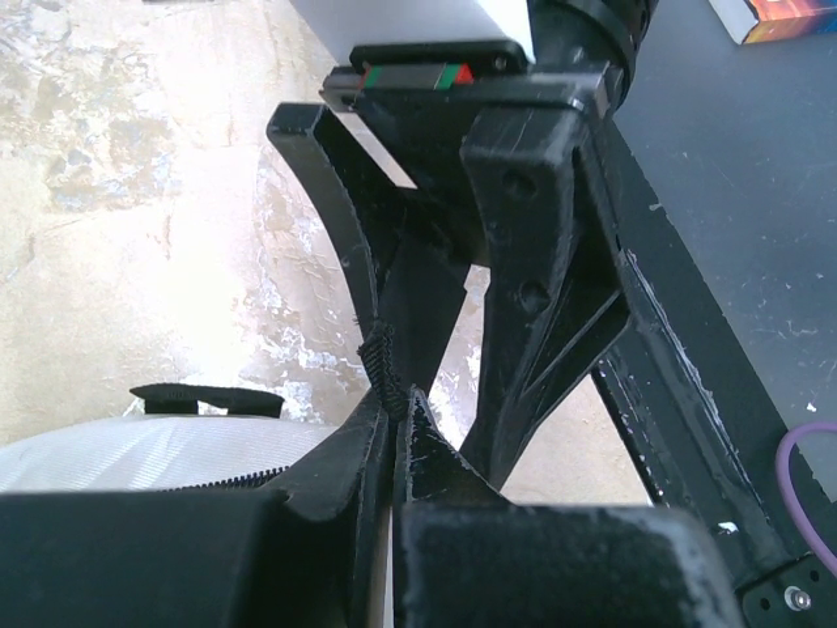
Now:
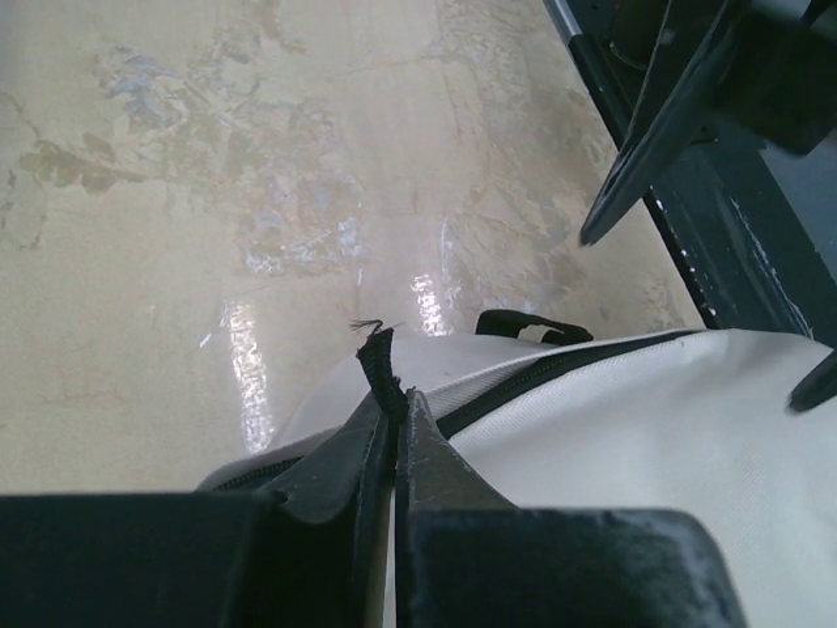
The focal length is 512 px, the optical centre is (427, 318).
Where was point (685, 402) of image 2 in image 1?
hidden
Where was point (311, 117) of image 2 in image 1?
[126, 60]
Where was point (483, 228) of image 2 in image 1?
hidden
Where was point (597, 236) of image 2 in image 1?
moved
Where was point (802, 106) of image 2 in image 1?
moved
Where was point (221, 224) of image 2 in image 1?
[30, 166]
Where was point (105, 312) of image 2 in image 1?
out of view
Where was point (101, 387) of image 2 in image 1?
out of view
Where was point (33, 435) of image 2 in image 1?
out of view
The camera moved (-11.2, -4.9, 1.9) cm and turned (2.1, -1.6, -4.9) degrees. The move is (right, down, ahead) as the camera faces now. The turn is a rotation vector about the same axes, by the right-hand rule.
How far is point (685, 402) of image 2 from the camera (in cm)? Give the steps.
Match in image 1: hidden, so can't triangulate
Depth ≈ 20.5 cm
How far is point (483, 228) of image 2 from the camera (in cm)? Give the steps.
Match in image 1: hidden, so can't triangulate
Depth ≈ 35.6 cm
